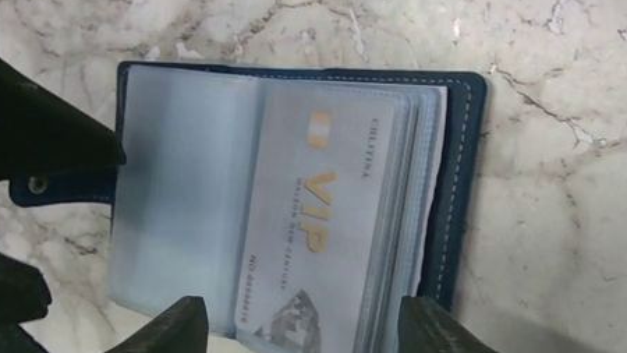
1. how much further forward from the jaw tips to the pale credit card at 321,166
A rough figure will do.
Looks like 6 cm.
